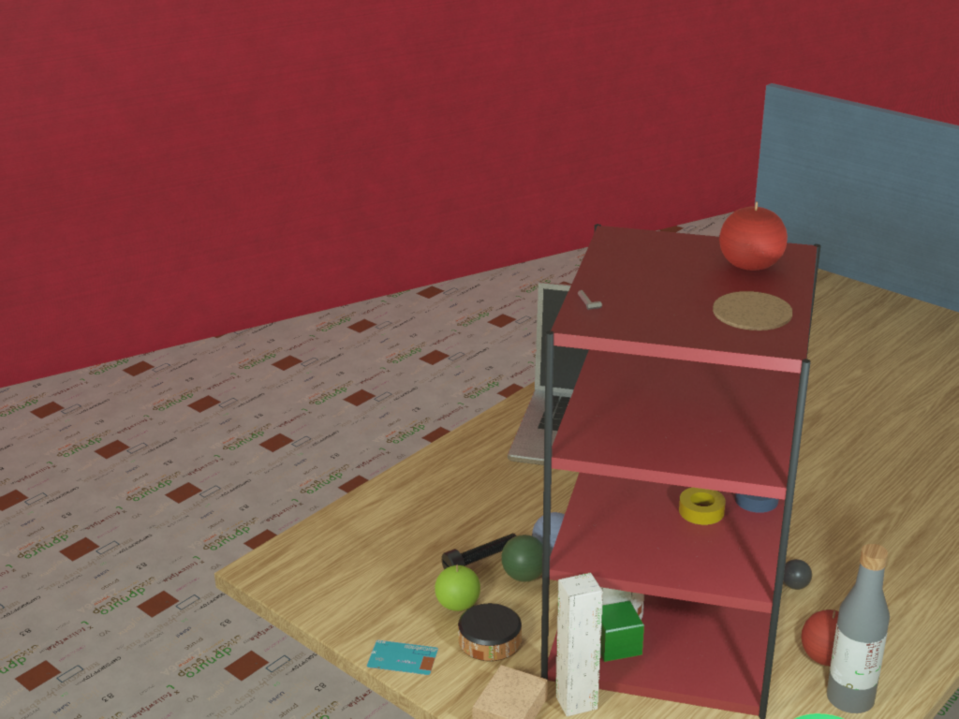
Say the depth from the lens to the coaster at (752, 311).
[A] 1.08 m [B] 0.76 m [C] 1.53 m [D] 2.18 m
[C]
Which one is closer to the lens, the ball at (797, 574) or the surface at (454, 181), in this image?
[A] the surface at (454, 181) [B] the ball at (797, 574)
[B]
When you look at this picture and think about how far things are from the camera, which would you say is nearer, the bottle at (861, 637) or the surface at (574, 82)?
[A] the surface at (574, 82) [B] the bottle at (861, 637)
[B]
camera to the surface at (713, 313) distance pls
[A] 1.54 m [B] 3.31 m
[A]
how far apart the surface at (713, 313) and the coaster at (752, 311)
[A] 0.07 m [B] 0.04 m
[B]
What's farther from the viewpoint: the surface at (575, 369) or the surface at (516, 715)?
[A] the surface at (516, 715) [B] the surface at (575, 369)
[B]
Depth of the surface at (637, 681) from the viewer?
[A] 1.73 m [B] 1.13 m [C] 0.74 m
[A]
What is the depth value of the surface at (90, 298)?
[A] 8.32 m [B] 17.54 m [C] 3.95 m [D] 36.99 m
[C]
